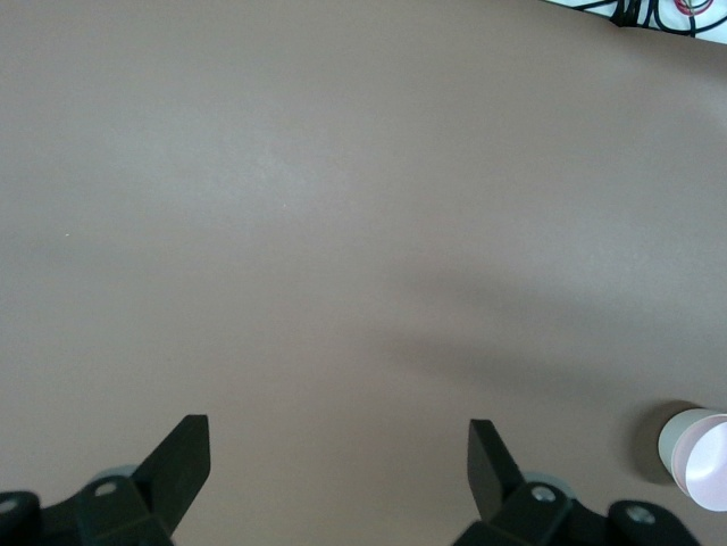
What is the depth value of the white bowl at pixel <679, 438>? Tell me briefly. Its depth is about 54 cm.
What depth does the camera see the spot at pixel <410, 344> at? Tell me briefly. 58 cm, roughly.
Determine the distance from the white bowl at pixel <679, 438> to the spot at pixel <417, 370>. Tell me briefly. They're about 33 cm apart.
